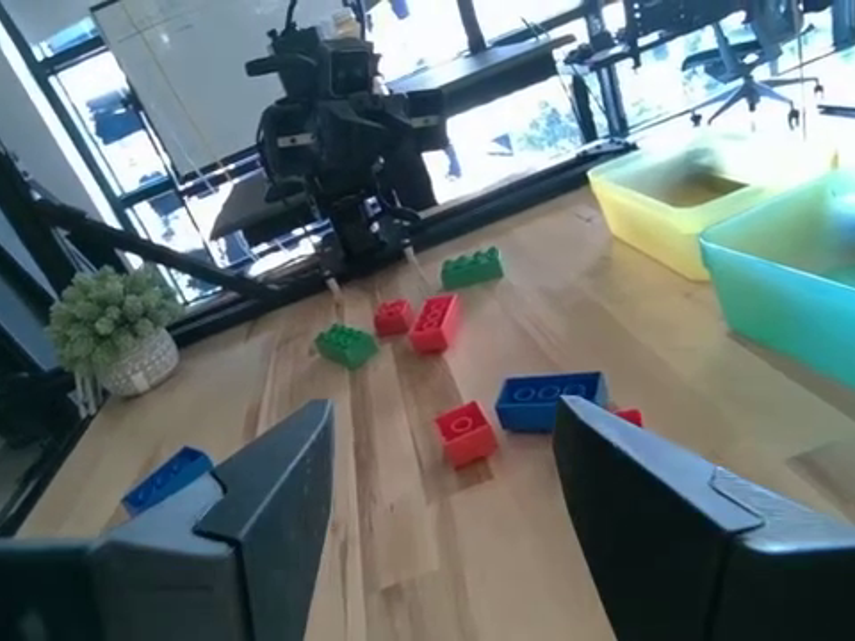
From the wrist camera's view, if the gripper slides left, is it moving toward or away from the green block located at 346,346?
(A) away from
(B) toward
B
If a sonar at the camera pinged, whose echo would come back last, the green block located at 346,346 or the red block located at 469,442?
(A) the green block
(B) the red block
A
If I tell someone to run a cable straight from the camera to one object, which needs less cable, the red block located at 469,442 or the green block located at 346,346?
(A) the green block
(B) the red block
B
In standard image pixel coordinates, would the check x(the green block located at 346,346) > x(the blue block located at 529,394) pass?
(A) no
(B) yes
A
